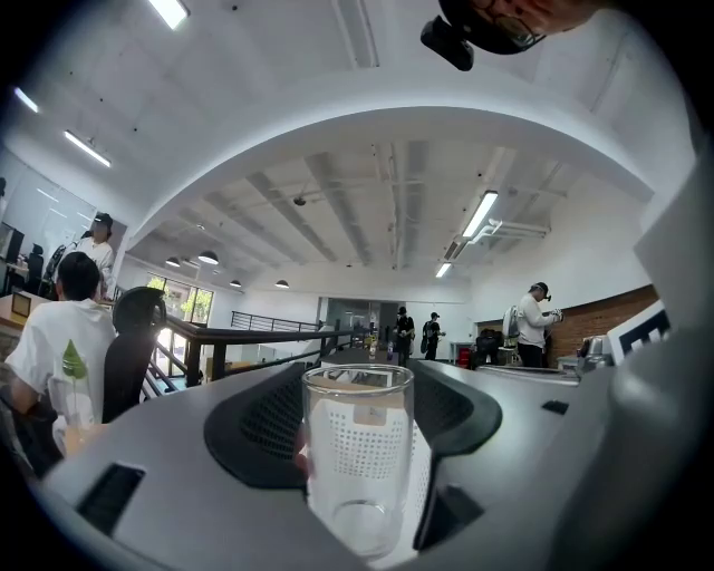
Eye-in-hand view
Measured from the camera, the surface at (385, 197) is 318.6 cm away.
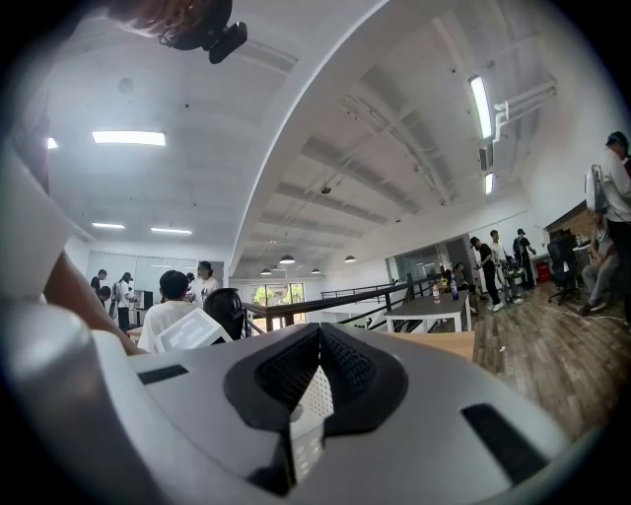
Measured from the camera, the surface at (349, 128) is 214.9 cm away.
